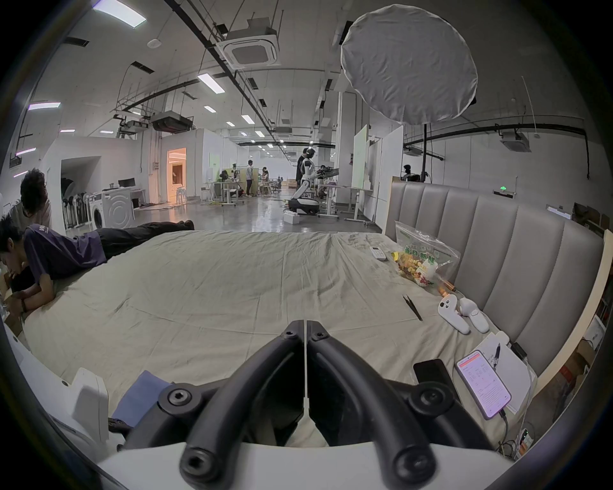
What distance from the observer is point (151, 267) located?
543 mm

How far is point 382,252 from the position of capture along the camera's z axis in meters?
0.792

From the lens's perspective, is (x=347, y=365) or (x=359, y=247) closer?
(x=347, y=365)

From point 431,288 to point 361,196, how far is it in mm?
4153

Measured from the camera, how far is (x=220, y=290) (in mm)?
479

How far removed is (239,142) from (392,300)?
7.998m

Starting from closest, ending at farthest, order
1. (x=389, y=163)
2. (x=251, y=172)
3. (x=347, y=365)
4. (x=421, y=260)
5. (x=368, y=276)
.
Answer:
1. (x=347, y=365)
2. (x=421, y=260)
3. (x=368, y=276)
4. (x=389, y=163)
5. (x=251, y=172)

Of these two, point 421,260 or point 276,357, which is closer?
point 276,357

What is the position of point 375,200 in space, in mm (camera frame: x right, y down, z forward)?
(1393, -906, 3425)

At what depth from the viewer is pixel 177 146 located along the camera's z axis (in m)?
5.325

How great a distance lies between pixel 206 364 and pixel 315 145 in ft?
24.535

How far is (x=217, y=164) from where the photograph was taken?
6.470 metres

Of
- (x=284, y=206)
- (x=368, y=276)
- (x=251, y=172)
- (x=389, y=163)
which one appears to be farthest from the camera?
(x=251, y=172)

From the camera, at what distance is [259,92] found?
17.481 ft

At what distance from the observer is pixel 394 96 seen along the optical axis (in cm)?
79.6

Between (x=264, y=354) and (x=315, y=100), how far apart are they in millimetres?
7963

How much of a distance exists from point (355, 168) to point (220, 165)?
18.355 feet

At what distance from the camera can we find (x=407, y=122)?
899mm

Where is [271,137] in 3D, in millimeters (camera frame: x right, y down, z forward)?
(-1466, -4474, 6569)

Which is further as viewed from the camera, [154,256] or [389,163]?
[389,163]

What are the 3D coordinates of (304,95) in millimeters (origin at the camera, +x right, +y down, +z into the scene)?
(-98, -5781, 5456)

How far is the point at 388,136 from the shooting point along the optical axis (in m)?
2.594

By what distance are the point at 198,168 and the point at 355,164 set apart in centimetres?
570.4
